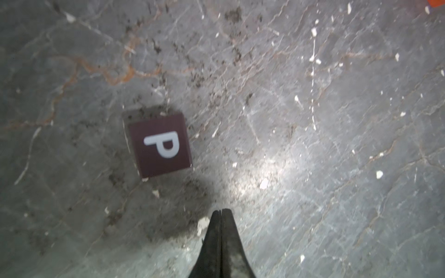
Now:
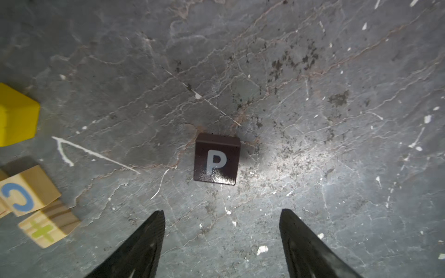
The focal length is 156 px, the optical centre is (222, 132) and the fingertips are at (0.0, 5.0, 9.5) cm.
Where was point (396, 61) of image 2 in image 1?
out of view
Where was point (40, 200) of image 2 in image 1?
out of view
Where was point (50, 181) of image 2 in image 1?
out of view
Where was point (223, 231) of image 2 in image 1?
[143, 211]
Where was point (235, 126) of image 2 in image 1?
[128, 53]
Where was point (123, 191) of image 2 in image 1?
out of view
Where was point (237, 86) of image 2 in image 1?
[120, 5]
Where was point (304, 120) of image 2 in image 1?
[206, 40]
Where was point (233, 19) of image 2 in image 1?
out of view
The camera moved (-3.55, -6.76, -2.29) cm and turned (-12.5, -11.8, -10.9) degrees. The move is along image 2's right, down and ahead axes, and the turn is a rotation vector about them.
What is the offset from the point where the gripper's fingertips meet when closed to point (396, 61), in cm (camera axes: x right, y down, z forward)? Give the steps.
In image 1: out of view, so can't triangulate
Depth ≈ 9.6 cm
Right of the camera ≈ 10.8 cm
Down from the camera ≈ -4.1 cm
From the fingertips = (right, down, depth) − fingertips = (10.8, -4.1, 9.6) − (0.0, 5.0, 9.5) = (10.8, -9.1, 0.1) cm
If I closed now, would that point be between the fingertips? no
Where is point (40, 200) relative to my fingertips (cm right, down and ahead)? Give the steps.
In image 1: out of view, so can't triangulate
Depth ≈ 12.1 cm
Right of the camera ≈ -14.1 cm
Down from the camera ≈ 4.9 cm
From the fingertips = (right, down, depth) − fingertips = (-14.1, 4.9, 12.1) − (0.0, 5.0, 9.5) = (-14.1, -0.1, 2.6) cm
If I closed now, would that point be between the fingertips? no
